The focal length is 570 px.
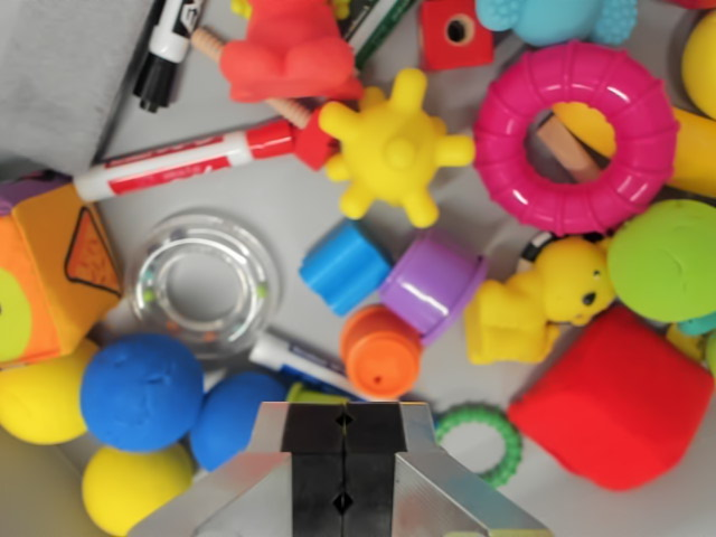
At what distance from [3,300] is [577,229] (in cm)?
27.7

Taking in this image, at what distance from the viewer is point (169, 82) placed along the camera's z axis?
0.952 feet

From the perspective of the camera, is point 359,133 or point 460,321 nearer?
point 359,133

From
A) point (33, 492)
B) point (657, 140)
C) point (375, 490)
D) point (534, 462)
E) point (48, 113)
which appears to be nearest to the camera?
point (375, 490)

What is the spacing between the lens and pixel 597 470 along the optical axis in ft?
1.075

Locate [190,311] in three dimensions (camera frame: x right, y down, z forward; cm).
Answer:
(-10.2, 2.4, 33.0)

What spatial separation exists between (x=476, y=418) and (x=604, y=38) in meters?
0.224

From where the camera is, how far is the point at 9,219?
0.249m

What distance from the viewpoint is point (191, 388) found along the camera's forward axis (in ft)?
0.964

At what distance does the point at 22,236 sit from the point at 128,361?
75 mm

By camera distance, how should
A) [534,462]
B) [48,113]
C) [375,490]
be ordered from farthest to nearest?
1. [534,462]
2. [48,113]
3. [375,490]

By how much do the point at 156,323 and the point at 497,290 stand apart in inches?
7.64

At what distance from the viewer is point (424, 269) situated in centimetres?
28.3

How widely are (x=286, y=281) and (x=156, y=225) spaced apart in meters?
0.079

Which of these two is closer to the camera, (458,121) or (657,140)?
(657,140)

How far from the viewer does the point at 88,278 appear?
0.290 meters

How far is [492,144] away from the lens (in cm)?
28.5

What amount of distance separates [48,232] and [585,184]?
10.31 inches

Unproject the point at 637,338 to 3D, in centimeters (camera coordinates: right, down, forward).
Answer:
(15.1, 3.8, 31.7)

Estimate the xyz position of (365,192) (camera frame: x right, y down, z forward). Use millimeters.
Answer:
(-1, -38, 274)

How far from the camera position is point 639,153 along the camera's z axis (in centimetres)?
26.0

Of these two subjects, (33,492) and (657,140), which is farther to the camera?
(33,492)

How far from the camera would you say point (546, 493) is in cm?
37.0
